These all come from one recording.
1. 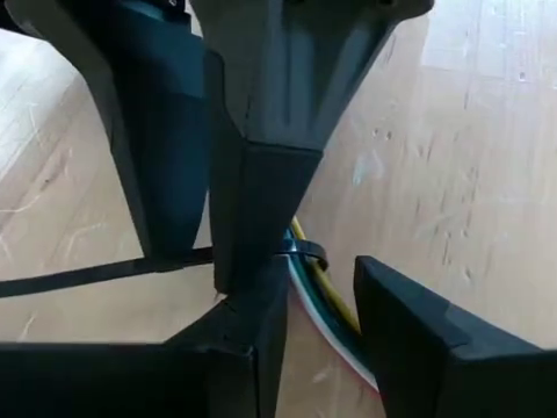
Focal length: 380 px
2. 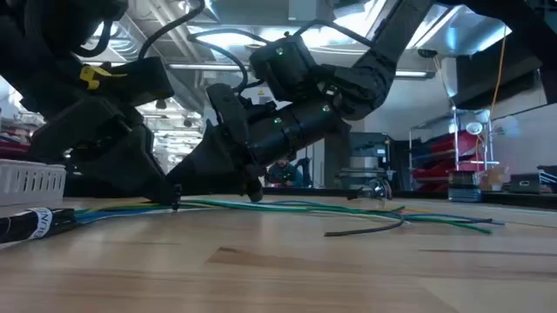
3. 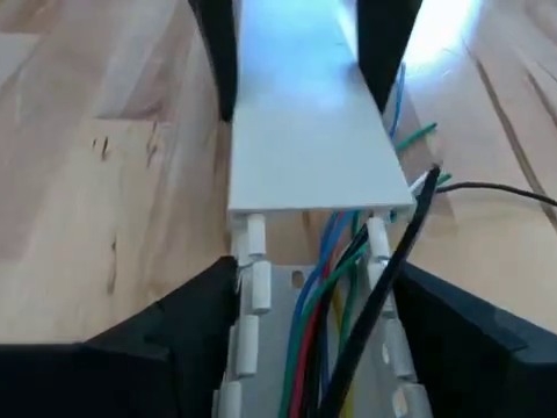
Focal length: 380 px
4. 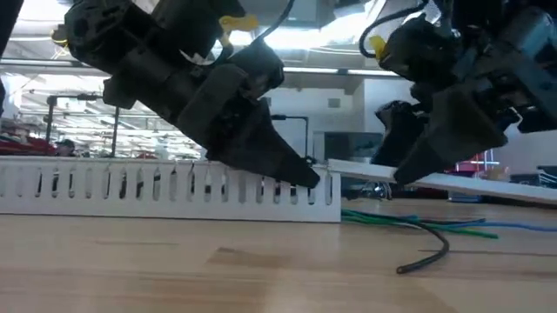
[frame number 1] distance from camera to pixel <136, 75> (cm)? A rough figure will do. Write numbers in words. nine centimetres
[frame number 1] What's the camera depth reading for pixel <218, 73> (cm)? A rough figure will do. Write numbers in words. seven centimetres
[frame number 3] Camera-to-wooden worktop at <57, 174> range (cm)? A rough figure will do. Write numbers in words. fifteen centimetres
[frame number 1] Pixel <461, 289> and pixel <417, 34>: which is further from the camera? pixel <417, 34>
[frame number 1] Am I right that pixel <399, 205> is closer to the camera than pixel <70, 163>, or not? yep
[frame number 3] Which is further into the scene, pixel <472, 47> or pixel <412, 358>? pixel <472, 47>
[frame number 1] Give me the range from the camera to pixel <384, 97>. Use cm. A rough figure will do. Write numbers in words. fourteen centimetres
